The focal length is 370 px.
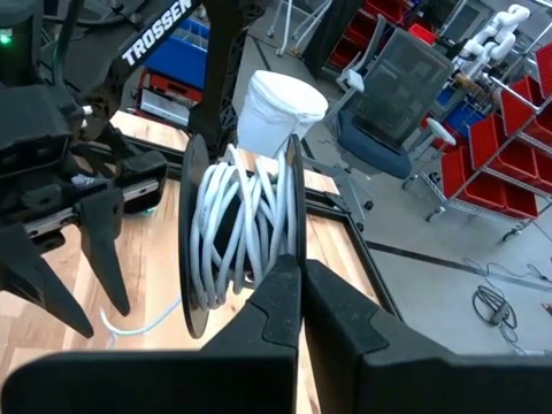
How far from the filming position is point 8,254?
20.4 cm

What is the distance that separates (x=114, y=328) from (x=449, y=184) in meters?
3.179

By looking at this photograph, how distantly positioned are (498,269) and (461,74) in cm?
166.7

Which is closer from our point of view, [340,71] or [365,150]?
[365,150]

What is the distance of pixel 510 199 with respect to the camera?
3.343 m

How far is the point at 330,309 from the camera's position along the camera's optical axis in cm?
7.4

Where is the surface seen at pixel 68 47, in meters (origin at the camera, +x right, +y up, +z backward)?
(-0.179, 0.137, -0.314)

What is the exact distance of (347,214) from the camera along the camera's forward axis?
883mm

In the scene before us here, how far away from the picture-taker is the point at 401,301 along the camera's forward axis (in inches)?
85.03

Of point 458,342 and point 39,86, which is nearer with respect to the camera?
point 39,86

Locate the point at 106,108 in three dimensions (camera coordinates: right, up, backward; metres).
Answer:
(-0.163, 0.095, -0.353)

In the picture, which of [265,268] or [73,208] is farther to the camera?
[73,208]

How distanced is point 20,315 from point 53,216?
0.236 m

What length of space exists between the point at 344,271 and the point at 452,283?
2184 millimetres

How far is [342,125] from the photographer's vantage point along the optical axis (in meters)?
2.231

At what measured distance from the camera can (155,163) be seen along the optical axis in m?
0.278

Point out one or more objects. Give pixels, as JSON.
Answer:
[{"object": "wound cord", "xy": [240, 230]}]

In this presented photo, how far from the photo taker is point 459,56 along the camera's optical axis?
313.6 cm
